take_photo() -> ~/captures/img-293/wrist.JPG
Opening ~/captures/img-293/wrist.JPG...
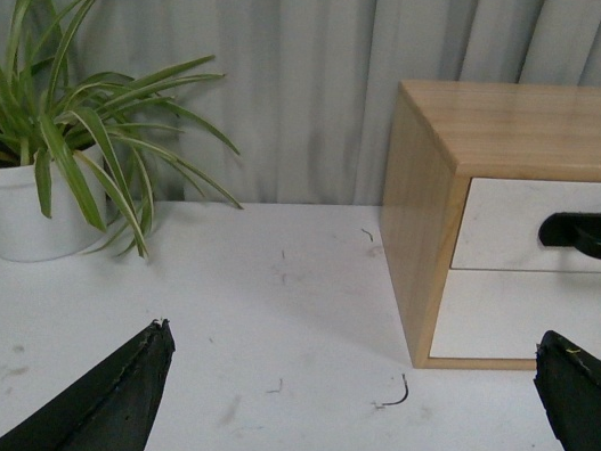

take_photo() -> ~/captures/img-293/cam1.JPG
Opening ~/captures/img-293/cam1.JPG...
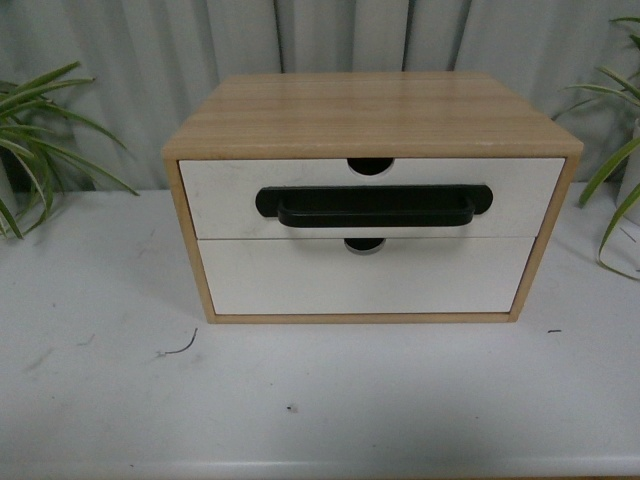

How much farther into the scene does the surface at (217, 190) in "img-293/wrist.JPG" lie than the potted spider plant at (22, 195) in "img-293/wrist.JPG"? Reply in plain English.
The front-to-back separation from the potted spider plant at (22, 195) in "img-293/wrist.JPG" back to the surface at (217, 190) in "img-293/wrist.JPG" is 20.2 cm.
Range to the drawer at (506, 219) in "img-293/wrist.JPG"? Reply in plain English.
Seen from the camera, the drawer at (506, 219) in "img-293/wrist.JPG" lies at a depth of 33.9 cm.
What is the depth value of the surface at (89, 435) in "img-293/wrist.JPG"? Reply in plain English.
The estimated depth of the surface at (89, 435) in "img-293/wrist.JPG" from the camera is 7.1 cm.
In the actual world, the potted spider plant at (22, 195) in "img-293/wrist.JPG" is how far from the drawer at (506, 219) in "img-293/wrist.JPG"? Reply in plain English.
Going straight from the potted spider plant at (22, 195) in "img-293/wrist.JPG" to the drawer at (506, 219) in "img-293/wrist.JPG" covers 48.0 cm.
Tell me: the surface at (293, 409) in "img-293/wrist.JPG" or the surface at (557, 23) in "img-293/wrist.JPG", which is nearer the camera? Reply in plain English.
Between the surface at (293, 409) in "img-293/wrist.JPG" and the surface at (557, 23) in "img-293/wrist.JPG", the lens is nearest to the surface at (293, 409) in "img-293/wrist.JPG".
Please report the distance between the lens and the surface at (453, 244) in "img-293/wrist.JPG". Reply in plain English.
Looking through the camera, the surface at (453, 244) in "img-293/wrist.JPG" is about 34.9 cm away.
